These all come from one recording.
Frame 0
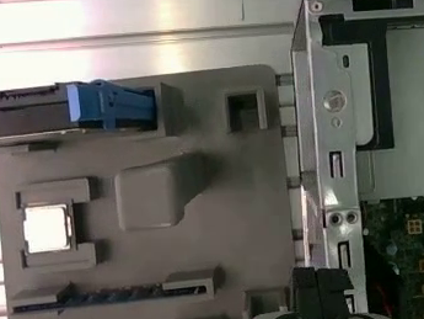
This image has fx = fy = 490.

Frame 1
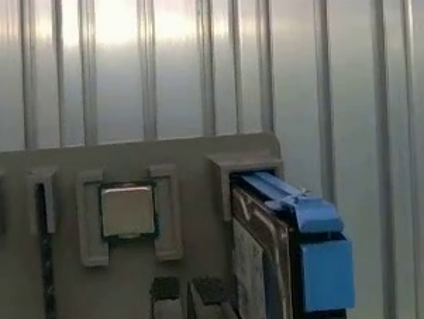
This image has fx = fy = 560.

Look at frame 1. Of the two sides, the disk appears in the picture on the right.
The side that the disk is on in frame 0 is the left.
